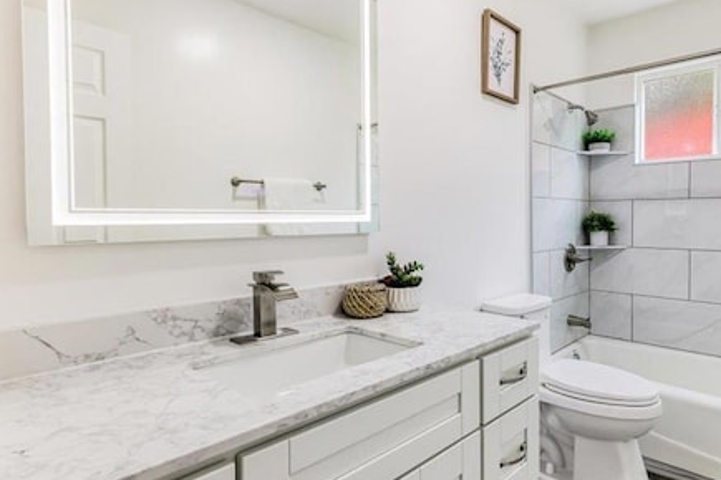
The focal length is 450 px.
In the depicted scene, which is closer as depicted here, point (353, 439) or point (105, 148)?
point (353, 439)

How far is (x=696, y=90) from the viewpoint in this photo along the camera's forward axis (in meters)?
2.47

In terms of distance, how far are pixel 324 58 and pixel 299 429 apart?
113 cm

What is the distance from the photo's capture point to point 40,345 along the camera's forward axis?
3.32 feet

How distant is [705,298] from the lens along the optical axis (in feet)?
7.82

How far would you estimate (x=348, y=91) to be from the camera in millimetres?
1511

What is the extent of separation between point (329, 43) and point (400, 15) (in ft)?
1.19

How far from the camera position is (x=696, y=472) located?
1.89 metres

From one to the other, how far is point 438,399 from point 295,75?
3.39ft

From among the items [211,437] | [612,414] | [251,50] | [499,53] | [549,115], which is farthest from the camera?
[549,115]

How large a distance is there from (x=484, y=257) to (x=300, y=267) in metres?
0.98

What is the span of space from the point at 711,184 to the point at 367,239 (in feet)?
7.19

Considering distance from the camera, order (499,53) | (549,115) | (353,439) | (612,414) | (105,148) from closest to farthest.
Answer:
(353,439) < (105,148) < (612,414) < (499,53) < (549,115)

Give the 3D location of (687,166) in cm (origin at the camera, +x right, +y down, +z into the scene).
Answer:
(198, -45, 243)

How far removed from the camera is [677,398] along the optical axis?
194cm

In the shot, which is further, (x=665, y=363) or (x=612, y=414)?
(x=665, y=363)

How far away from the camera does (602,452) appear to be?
1.81 meters

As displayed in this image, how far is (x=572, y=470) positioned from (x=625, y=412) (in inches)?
18.9

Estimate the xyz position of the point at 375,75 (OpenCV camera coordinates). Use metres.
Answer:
(0.06, -0.58, 1.55)

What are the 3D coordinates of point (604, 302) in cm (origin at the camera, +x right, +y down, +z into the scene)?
(165, 42, 281)

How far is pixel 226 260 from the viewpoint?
1.28 metres

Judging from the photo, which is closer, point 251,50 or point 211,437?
point 211,437

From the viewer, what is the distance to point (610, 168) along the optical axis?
2758mm
